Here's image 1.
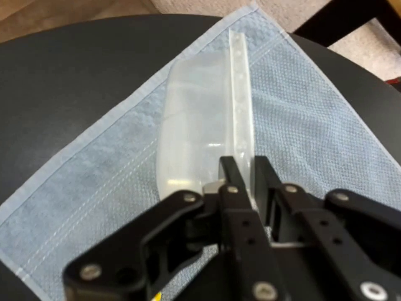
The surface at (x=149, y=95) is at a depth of 33.8 centimetres.
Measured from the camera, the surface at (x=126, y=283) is 8.7 centimetres away.
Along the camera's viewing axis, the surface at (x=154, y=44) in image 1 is 34.9 centimetres out.
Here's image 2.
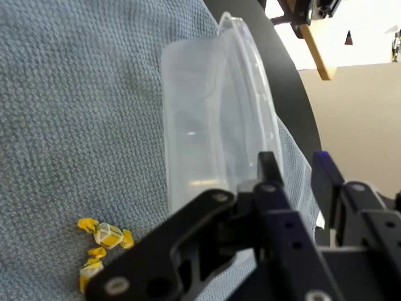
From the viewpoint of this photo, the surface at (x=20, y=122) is 23.9 centimetres away.
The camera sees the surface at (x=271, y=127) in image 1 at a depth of 37.6 centimetres.
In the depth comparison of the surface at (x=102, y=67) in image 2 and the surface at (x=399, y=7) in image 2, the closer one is the surface at (x=102, y=67) in image 2.
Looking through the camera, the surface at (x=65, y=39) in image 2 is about 25.8 centimetres away.
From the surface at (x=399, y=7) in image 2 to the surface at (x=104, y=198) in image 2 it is 217.4 centimetres.
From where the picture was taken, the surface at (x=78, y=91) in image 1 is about 32.1 centimetres away.
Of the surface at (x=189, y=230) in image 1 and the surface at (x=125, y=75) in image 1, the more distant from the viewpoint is the surface at (x=125, y=75) in image 1.
